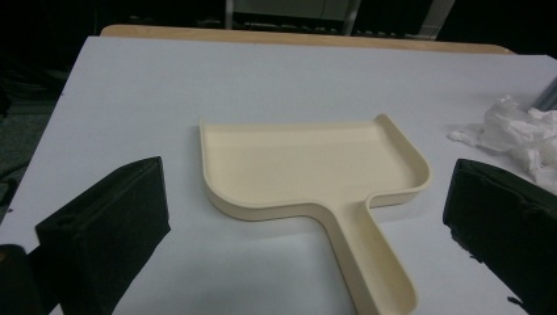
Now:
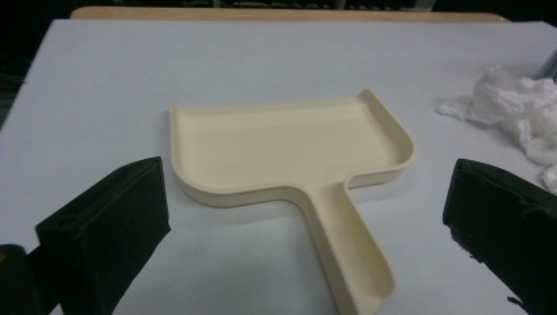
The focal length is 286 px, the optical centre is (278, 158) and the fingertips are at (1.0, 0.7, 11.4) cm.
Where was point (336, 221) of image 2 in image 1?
[358, 238]
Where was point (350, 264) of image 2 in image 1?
[372, 280]
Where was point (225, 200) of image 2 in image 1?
[253, 214]
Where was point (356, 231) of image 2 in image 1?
[378, 249]
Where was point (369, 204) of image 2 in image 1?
[389, 223]
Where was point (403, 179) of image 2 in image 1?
[420, 201]
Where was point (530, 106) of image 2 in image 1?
[539, 136]
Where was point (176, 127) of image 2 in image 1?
[205, 142]
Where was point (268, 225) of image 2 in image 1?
[293, 239]
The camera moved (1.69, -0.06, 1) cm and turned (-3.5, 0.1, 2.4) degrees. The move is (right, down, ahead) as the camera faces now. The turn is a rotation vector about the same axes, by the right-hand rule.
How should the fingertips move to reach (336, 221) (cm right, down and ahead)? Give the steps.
Same point in image 1: (358, 238)
Lens distortion: small
Corrected for the turn = (358, 238) rotated by (3.5, -0.1, -2.4) degrees = (359, 216)
Disparity in x = 359 - 336 = 23 px
Pixels from centre = 359 - 278 = 81 px
Depth = (focal length * move right - pixels from centre * move ahead) / disparity = (286 * 1.69 - 81 * 1) / 23 = (483.34 - 81) / 23 = 402.34 / 23 = 17.5 cm
Right of the camera = (x - centre x) * depth / focal length = (336 - 278) * 17.5 / 286 = 3.5 cm
Down from the camera = (y - centre y) * depth / focal length = (221 - 158) * 17.5 / 286 = 3.9 cm
From the fingertips = (right, down, depth) - fingertips = (3.5, 3.9, 17.5) - (1.0, 0.7, 11.4) = (2.5, 3.2, 6.1) cm
Would the fingertips close on that exact spot? no
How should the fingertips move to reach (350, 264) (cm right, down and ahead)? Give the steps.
Same point in image 1: (372, 280)
Lens distortion: small
Corrected for the turn = (372, 280) rotated by (3.5, -0.1, -2.4) degrees = (374, 256)
Disparity in x = 374 - 350 = 24 px
Pixels from centre = 374 - 278 = 96 px
Depth = (focal length * move right - pixels from centre * move ahead) / disparity = (286 * 1.69 - 96 * 1) / 24 = (483.34 - 96) / 24 = 387.34 / 24 = 16.1 cm
Right of the camera = (x - centre x) * depth / focal length = (350 - 278) * 16.1 / 286 = 4.1 cm
Down from the camera = (y - centre y) * depth / focal length = (264 - 158) * 16.1 / 286 = 6.0 cm
From the fingertips = (right, down, depth) - fingertips = (4.1, 6.0, 16.1) - (1.0, 0.7, 11.4) = (3.1, 5.3, 4.7) cm
Would the fingertips close on that exact spot? no
